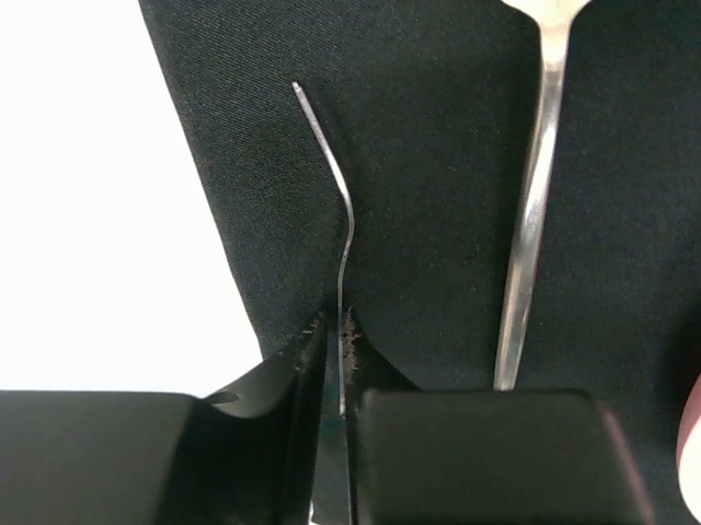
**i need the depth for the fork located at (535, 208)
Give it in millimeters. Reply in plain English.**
The fork located at (535, 208) appears at a camera distance of 115 millimeters.

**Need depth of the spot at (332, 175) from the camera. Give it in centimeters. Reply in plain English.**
The spot at (332, 175) lies at roughly 11.9 centimeters from the camera.

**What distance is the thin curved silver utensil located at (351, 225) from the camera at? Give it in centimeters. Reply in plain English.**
The camera is separated from the thin curved silver utensil located at (351, 225) by 12.7 centimeters.

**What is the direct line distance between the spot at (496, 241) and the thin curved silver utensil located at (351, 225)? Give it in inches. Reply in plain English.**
The straight-line distance between the spot at (496, 241) and the thin curved silver utensil located at (351, 225) is 1.7 inches.

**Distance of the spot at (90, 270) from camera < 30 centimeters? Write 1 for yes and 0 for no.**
1

